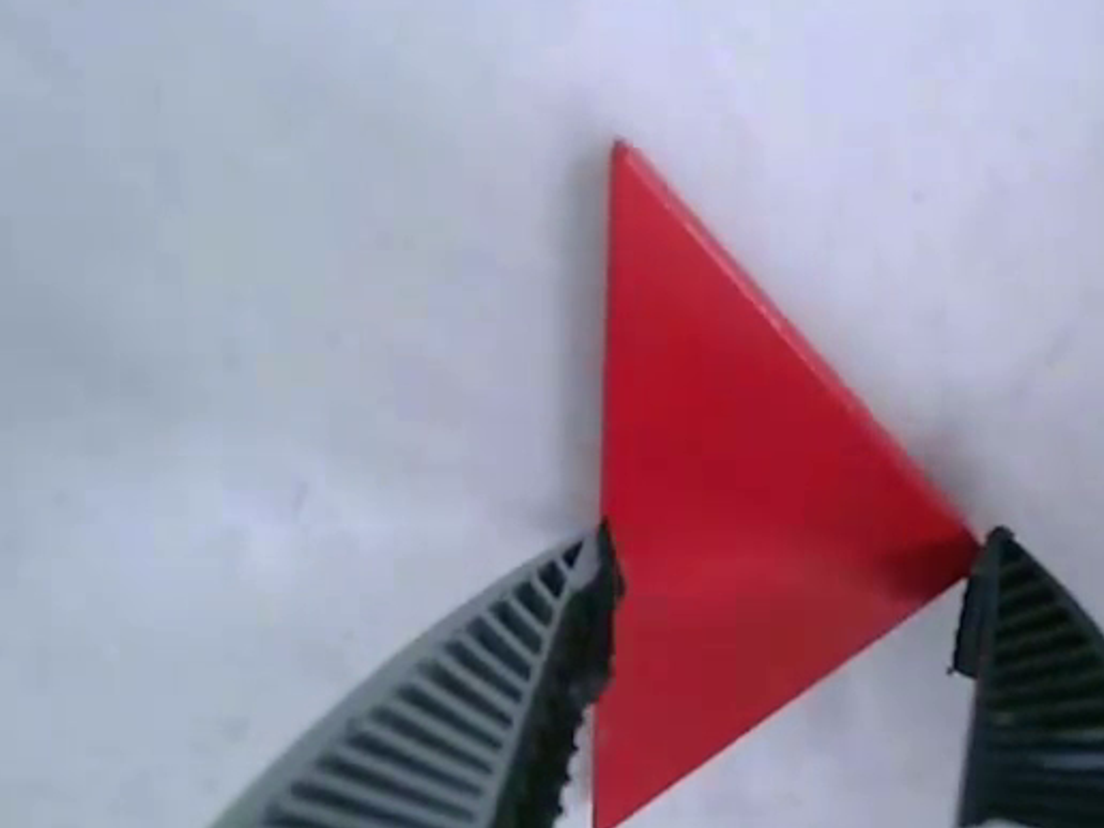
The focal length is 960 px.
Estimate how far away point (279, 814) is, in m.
0.082
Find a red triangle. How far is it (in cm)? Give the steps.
Location: (779, 531)
Endpoints: (603, 487), (939, 497)
Size in the image = sqrt((939 - 603)**2 + (497 - 487)**2) = 336 px
Physical size ~ 4.1 cm
Depth = focal length * physical size / size in the image = 960 * 4.1 / 336 = 11.7 cm
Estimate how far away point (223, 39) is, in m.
0.104
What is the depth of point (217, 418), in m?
0.119
